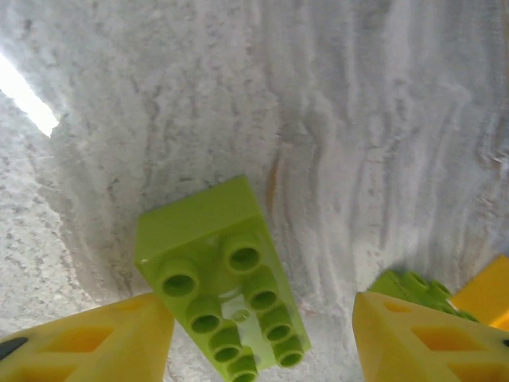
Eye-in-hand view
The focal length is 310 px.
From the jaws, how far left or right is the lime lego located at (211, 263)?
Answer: Seen from the wrist camera, the lime lego located at (211, 263) is offset from the fingertips by 0.012 m to the left.
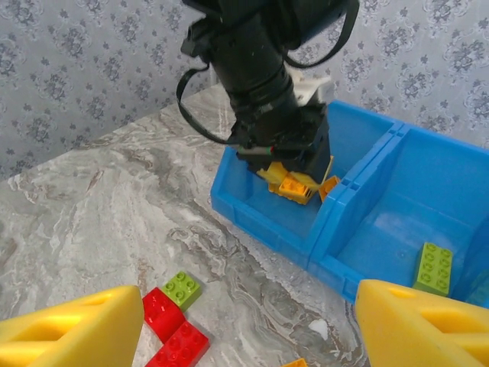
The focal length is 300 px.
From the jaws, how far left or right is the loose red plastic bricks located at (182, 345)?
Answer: Seen from the wrist camera, the loose red plastic bricks located at (182, 345) is offset from the fingertips by 0.062 m to the left.
